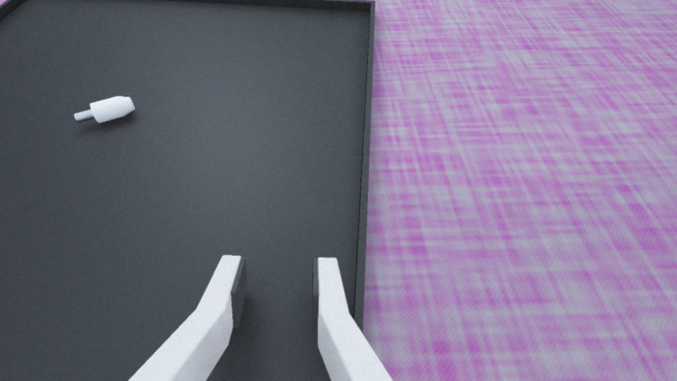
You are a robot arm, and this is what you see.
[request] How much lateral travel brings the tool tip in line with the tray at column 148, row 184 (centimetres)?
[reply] left by 7.1 cm
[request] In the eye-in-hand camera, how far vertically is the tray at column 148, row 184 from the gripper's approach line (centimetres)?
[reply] up by 1.7 cm
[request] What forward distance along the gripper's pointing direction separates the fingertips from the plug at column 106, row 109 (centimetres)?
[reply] ~8.3 cm
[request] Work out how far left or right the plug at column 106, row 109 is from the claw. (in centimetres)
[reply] left by 10.4 cm
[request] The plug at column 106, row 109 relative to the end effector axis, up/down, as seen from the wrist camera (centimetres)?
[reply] up by 4.8 cm
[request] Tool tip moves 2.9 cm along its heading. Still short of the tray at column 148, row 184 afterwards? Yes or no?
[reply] yes
